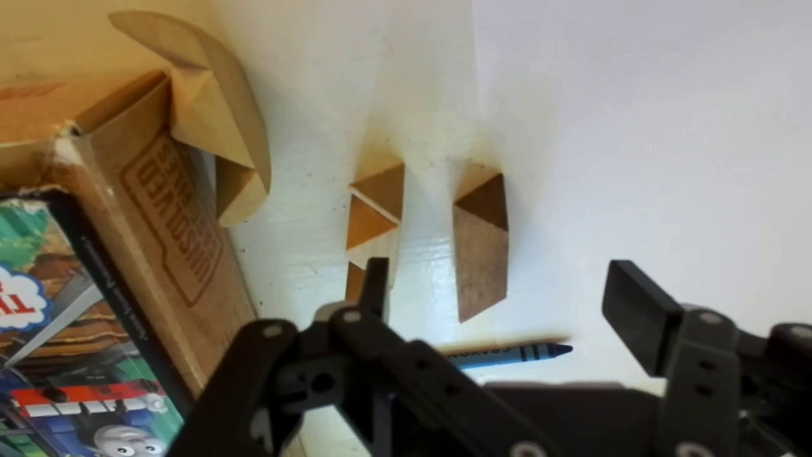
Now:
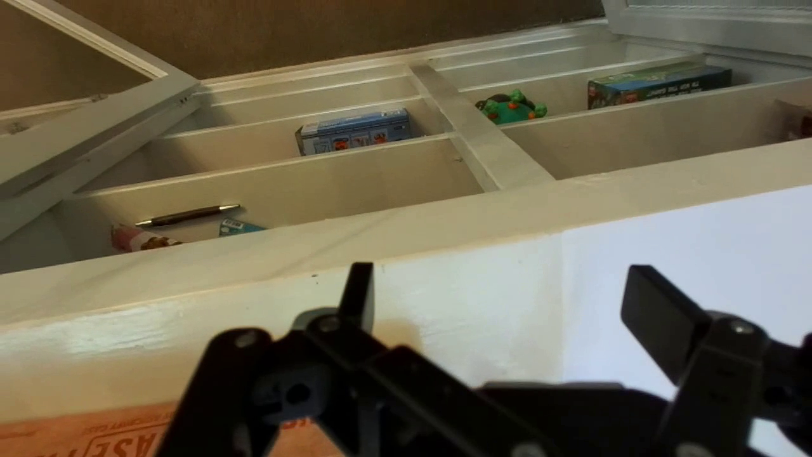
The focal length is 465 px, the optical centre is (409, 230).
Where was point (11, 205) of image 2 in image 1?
out of view
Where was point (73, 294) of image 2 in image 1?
out of view
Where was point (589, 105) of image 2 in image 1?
out of view
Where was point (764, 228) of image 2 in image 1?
out of view
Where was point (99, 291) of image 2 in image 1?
out of view
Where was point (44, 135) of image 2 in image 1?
out of view
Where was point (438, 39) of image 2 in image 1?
out of view
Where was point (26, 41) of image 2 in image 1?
out of view
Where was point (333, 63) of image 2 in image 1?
out of view
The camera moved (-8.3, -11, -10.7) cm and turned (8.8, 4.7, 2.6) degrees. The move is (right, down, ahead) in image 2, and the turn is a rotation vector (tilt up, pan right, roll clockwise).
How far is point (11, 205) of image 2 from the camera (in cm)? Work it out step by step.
In image 1: out of view, so can't triangulate
Depth by eye ~ 49.9 cm
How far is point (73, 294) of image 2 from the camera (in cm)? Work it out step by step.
In image 1: out of view, so can't triangulate
Depth by eye ~ 24.9 cm
